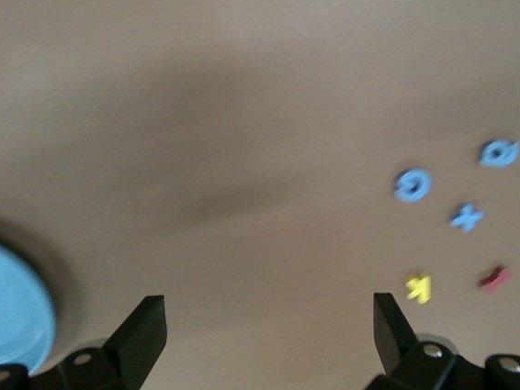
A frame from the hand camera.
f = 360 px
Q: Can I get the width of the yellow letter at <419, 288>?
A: 1.0 inches.
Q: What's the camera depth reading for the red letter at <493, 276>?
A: 15.5 inches.
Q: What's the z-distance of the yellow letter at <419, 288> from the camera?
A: 15.2 inches.
